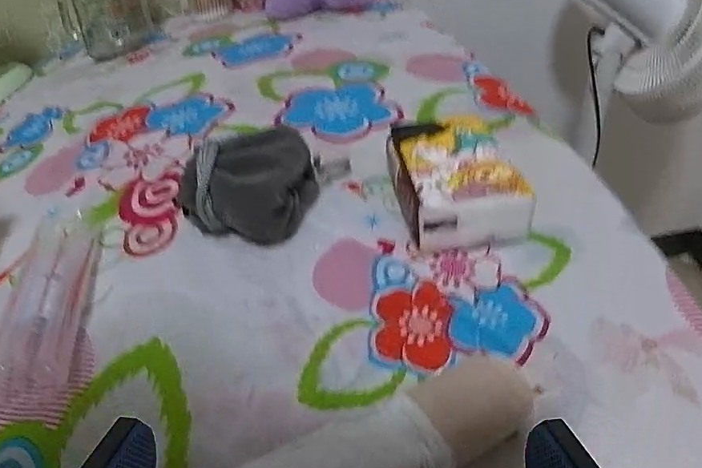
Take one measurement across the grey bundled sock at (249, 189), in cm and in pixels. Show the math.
Physical size ≈ 6.1 cm
Edge pixels: (179, 203), (315, 177)
Apparent size = √((315 - 179)² + (203 - 177)²) = 138 px
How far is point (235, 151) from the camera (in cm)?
20.9
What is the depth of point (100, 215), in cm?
25.4
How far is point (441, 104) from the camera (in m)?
0.300
